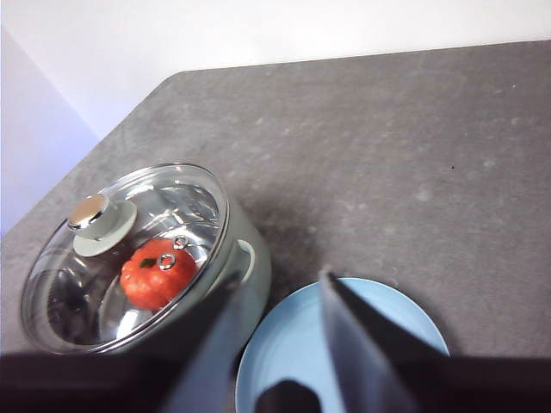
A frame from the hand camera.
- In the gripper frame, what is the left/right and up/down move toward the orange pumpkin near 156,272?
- Go 13.3 cm left and 14.3 cm down.
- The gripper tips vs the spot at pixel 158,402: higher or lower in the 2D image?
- In the 2D image, the gripper tips appear higher than the spot at pixel 158,402.
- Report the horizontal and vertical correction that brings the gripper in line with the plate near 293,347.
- Just 1.2 cm right and 21.7 cm down.
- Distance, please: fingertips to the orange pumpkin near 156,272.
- Distance is 31.2 cm.
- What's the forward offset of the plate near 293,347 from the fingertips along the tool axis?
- Roughly 21.4 cm ahead of the tips.
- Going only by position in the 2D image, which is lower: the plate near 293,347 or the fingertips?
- The plate near 293,347 is lower in the 2D image.
